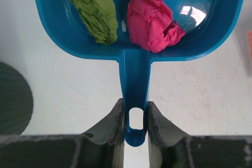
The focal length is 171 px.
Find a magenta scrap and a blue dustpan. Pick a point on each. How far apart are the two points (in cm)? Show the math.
Magenta scrap: at (152, 22), depth ~ 10.3 cm
Blue dustpan: at (60, 32), depth ~ 10.9 cm
Gap across the image ~ 5.9 cm
Depth gap = 10.9 - 10.3 = 0.6 cm
Straight-line distance = sqrt(gap across the image**2 + depth gap**2) = sqrt(5.9**2 + 0.6**2) = 5.9 cm
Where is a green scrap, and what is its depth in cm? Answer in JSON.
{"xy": [95, 14], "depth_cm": 10.9}
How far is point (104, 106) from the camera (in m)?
0.373
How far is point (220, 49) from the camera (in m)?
0.405
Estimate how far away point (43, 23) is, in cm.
10.0
